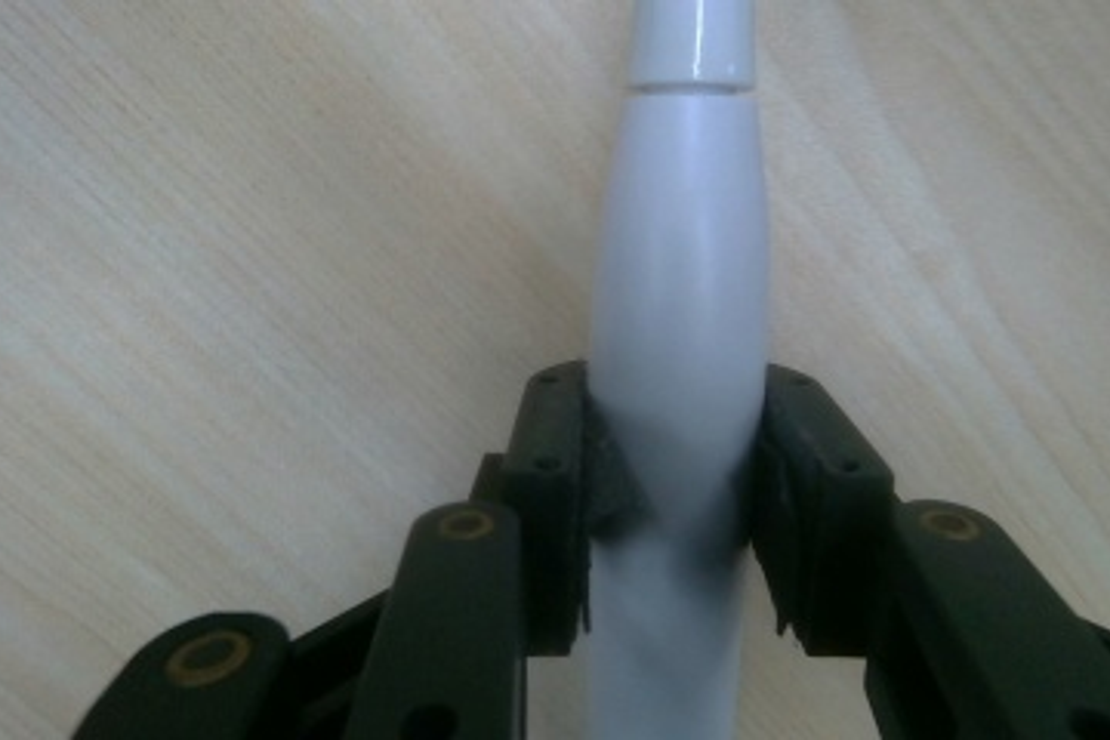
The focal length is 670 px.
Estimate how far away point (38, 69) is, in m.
0.112
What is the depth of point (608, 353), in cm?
8.7
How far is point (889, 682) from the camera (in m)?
0.070
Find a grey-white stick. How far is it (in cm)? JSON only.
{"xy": [676, 309], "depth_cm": 8.2}
